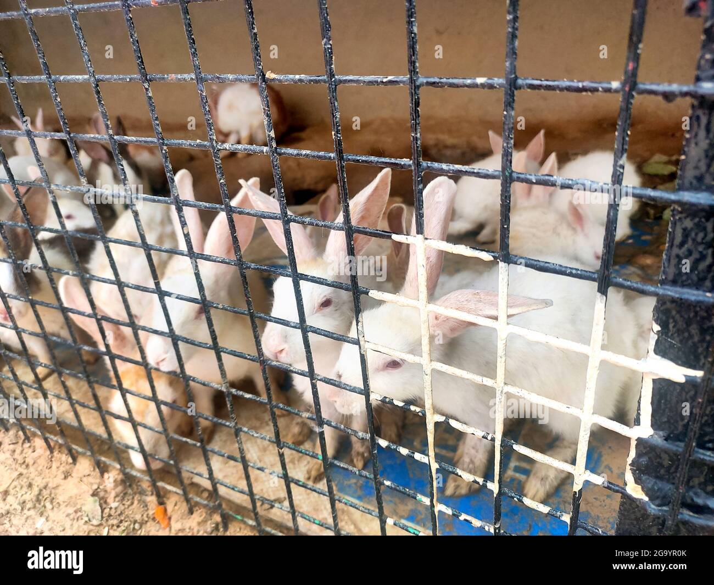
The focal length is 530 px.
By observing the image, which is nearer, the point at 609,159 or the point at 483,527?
the point at 483,527

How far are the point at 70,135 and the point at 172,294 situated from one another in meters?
0.58

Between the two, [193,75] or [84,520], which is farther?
[84,520]

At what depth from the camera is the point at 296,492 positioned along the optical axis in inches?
100

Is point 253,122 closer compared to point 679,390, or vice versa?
point 679,390

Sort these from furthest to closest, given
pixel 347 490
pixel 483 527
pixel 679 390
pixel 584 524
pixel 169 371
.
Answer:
pixel 347 490, pixel 169 371, pixel 483 527, pixel 584 524, pixel 679 390

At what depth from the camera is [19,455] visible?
3.01m

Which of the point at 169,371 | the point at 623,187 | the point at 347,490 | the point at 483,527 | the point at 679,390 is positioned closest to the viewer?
the point at 623,187

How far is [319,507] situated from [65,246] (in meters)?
2.81

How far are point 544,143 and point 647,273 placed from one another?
1.25 meters

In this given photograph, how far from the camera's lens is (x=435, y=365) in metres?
1.39

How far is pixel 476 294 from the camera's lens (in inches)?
58.2

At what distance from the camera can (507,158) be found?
1019 mm

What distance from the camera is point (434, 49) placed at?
4.44 metres

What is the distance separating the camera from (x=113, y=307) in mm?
2924

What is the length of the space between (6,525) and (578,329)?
9.46ft

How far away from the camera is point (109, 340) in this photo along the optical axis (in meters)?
2.52

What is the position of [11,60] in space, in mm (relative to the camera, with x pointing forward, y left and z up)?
(5422, 3524, 2368)

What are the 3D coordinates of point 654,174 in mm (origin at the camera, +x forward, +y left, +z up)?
(4137, -2313, 918)

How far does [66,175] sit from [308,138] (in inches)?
85.7

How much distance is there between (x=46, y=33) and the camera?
206 inches

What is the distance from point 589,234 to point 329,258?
1969 millimetres

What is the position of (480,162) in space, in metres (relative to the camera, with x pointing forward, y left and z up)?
(4.38, -1.02, 1.07)
